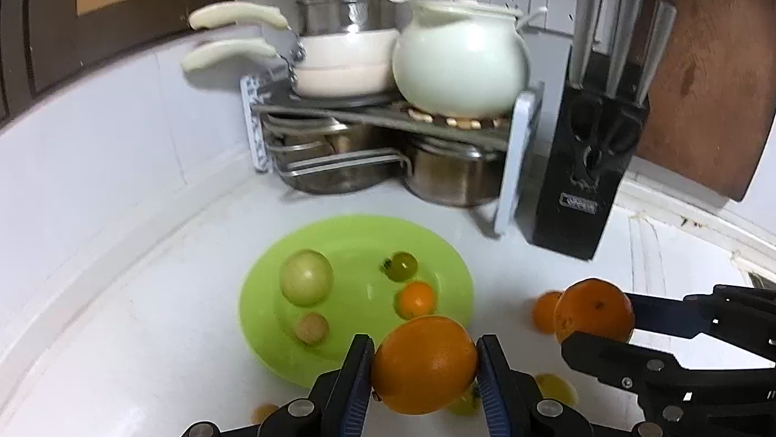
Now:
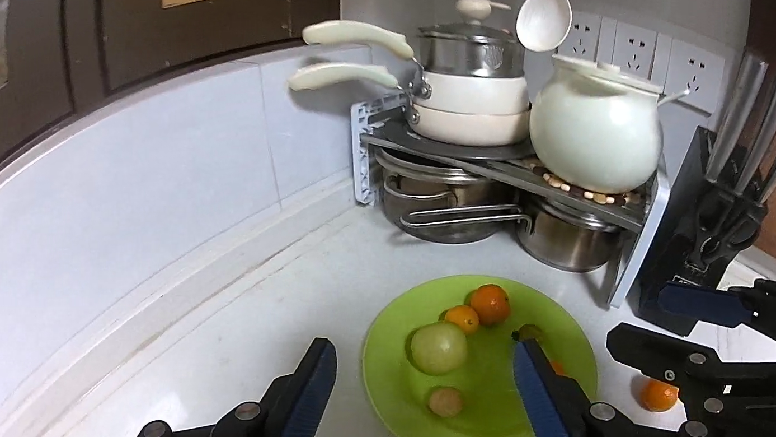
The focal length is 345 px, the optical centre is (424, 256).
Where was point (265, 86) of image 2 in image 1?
[162, 72]
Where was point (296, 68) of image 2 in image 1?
[187, 51]
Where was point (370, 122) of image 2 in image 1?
[260, 93]
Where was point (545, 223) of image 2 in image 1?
[426, 162]
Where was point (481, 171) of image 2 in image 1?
[353, 117]
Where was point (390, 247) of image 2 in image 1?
[283, 205]
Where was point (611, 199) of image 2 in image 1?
[476, 124]
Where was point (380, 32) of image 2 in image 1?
[256, 8]
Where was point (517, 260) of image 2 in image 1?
[404, 202]
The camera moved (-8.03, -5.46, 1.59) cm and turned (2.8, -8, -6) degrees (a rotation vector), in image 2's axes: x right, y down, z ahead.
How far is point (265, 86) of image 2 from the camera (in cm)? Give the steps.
In image 1: (162, 72)
Lens distortion: too large to triangulate
Depth by eye: about 33.6 cm
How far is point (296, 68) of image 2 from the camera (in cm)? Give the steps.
In image 1: (187, 51)
Lens distortion: too large to triangulate
Depth by eye: about 35.8 cm
